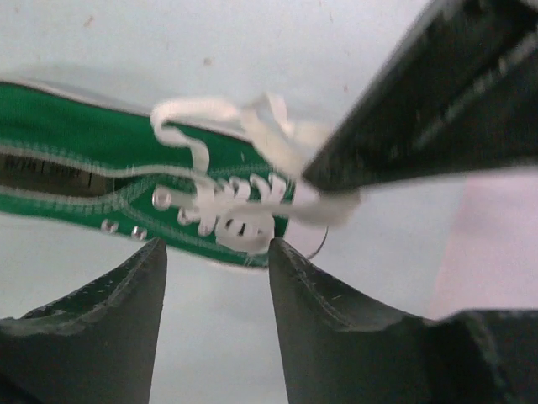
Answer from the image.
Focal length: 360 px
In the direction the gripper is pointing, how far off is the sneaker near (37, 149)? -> 3.2 cm
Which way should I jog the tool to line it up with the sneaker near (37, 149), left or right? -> Left
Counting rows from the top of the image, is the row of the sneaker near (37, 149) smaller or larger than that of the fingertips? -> Smaller
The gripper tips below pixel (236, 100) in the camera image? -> Yes
